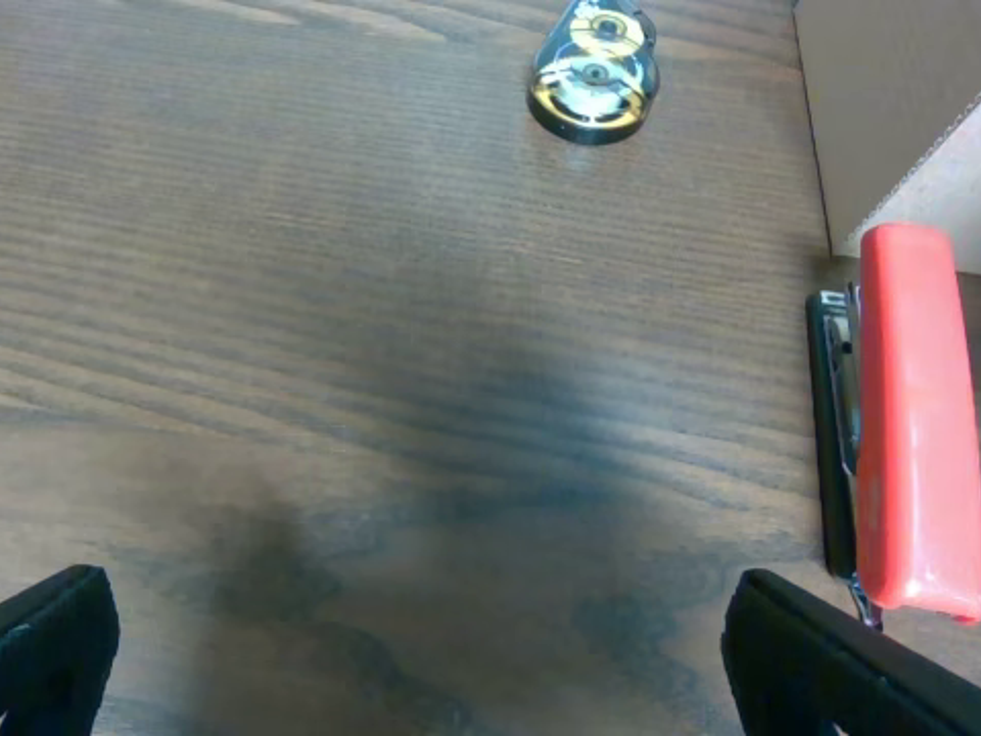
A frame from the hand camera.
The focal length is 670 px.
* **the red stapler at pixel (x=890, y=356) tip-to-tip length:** 9.8 cm
